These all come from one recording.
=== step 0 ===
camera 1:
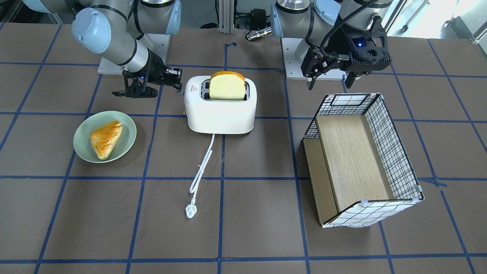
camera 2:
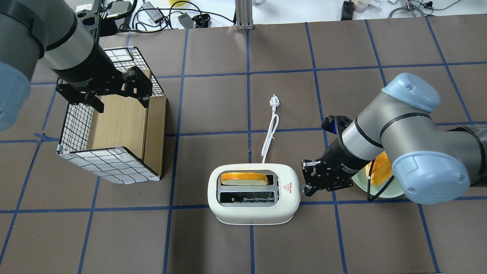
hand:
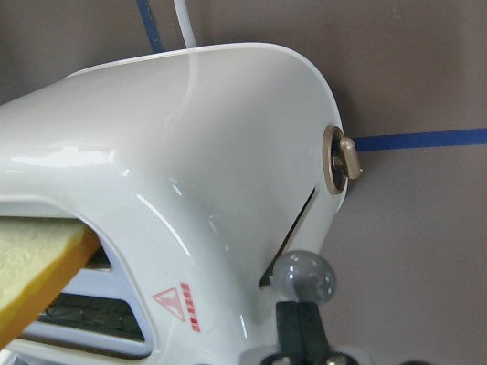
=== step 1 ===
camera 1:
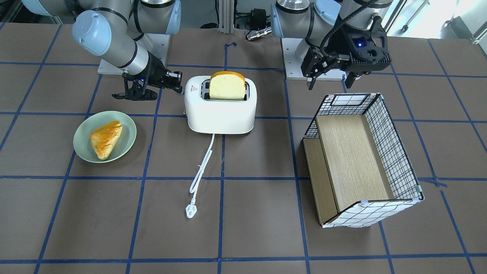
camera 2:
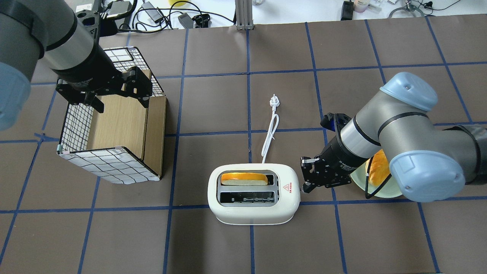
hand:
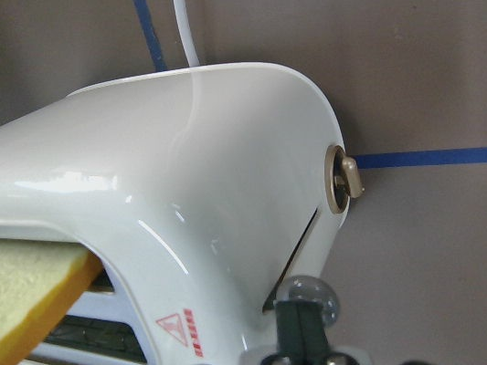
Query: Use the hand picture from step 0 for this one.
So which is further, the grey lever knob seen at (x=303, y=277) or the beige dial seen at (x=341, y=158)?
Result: The beige dial, I'd say.
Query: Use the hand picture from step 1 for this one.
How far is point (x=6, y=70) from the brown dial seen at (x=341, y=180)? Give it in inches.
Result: Looks like 12.0 inches.
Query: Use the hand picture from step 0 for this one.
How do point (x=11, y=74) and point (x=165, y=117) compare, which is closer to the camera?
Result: Point (x=165, y=117) is closer to the camera.
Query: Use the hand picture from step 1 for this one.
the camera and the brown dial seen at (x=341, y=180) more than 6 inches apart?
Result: yes
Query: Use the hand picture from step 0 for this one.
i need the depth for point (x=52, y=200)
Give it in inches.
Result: Roughly 6.2 inches from the viewpoint.
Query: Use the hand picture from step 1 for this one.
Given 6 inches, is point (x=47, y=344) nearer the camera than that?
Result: no
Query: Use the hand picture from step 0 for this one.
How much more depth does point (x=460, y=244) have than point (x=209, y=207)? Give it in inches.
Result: Depth difference is 5.2 inches.
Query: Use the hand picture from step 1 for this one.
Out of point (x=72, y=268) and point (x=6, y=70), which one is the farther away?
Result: The farther one is point (x=6, y=70).
